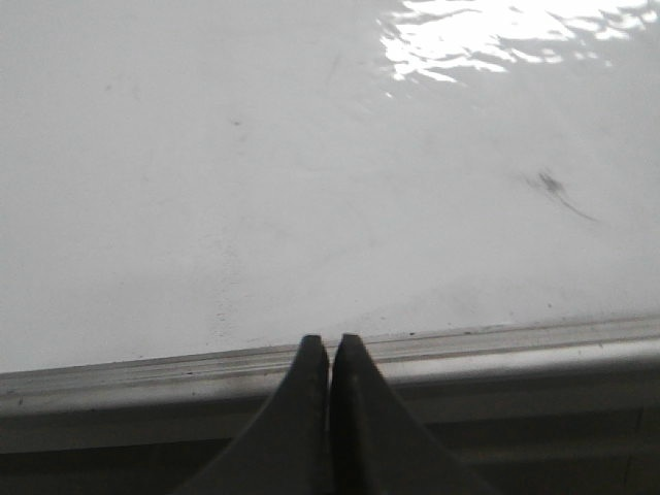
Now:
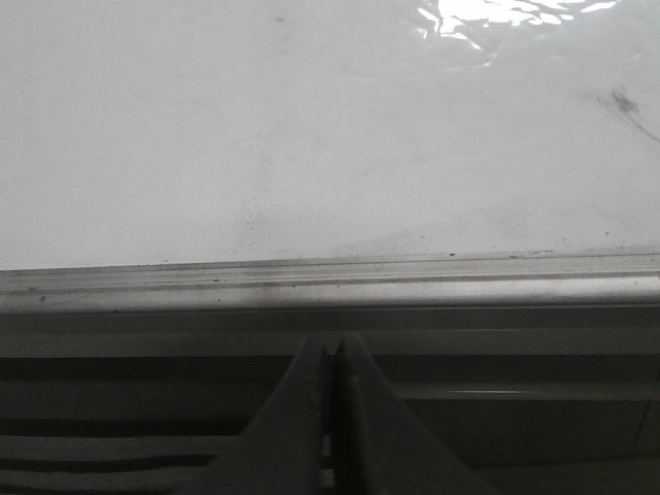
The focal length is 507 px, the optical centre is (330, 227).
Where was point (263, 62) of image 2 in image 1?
[225, 162]
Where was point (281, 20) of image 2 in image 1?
[239, 123]
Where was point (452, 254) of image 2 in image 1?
[411, 333]
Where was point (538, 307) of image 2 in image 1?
[494, 380]
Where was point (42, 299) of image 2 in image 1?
[20, 402]
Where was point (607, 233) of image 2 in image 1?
[550, 305]
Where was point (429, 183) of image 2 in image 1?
[385, 266]
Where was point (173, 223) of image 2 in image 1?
[146, 319]
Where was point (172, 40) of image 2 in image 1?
[139, 146]
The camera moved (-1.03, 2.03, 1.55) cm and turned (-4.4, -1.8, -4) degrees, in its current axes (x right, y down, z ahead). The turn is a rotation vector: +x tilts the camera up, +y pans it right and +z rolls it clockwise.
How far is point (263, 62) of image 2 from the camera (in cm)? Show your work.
In image 1: (225, 162)
Lens distortion: small
With the camera's turn undone = (225, 162) rotated by (4.4, 1.8, 4) degrees = (246, 116)
Shift in y = 116 - 62 = 54 px
Pixels from centre = 116 - 227 = -111 px
Depth = (focal length * move down - pixels from centre * move ahead) / shift = (507 * 2.03 - (-111) * 1.55) / 54 = (1029.21 - (-172.05)) / 54 = 1201.26 / 54 = 22.2 cm
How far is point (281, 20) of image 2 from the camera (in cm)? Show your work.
In image 1: (239, 123)
Lens distortion: small
With the camera's turn undone = (239, 123) rotated by (4.4, 1.8, 4) degrees = (263, 77)
Shift in y = 77 - 20 = 57 px
Pixels from centre = 77 - 227 = -150 px
Depth = (focal length * move down - pixels from centre * move ahead) / shift = (507 * 2.03 - (-150) * 1.55) / 57 = (1029.21 - (-232.5)) / 57 = 1261.71 / 57 = 22.1 cm
